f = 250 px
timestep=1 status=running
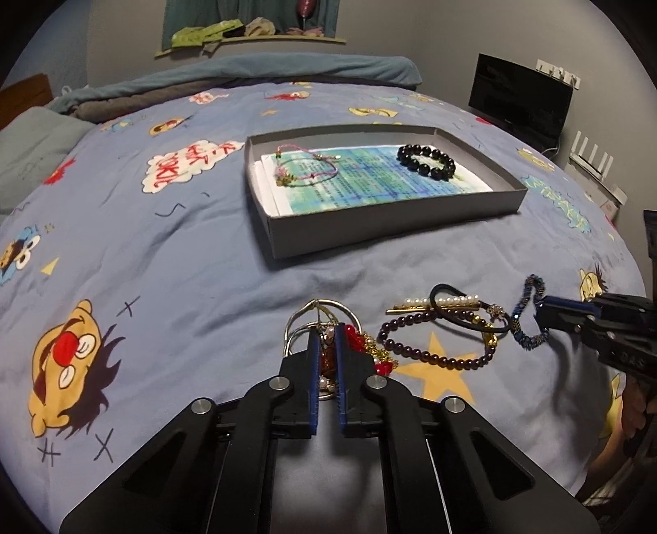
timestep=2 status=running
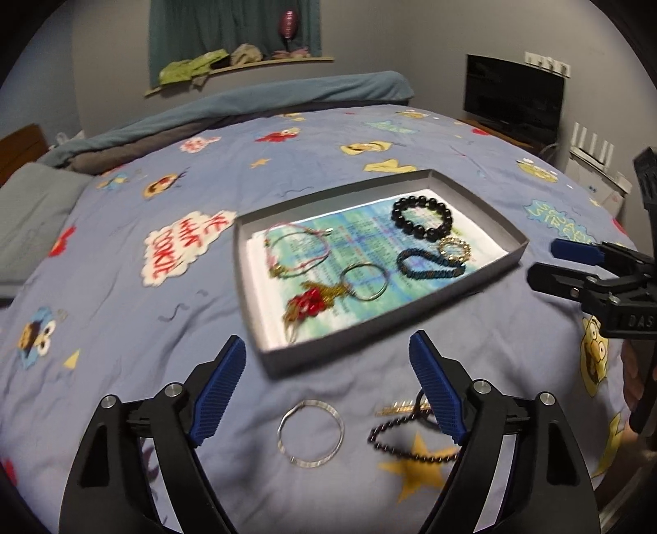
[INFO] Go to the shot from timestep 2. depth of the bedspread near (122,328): 0.20 meters.
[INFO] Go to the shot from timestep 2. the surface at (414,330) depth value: 0.20 meters.
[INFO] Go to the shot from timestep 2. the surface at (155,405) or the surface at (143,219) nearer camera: The surface at (155,405).
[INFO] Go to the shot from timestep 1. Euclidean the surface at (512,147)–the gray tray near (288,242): 0.73 meters.
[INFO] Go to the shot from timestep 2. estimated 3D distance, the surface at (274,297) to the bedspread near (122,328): 0.18 meters.
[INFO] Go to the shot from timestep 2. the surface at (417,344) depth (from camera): 0.10 meters.
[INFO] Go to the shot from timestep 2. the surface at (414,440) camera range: 0.14 meters.
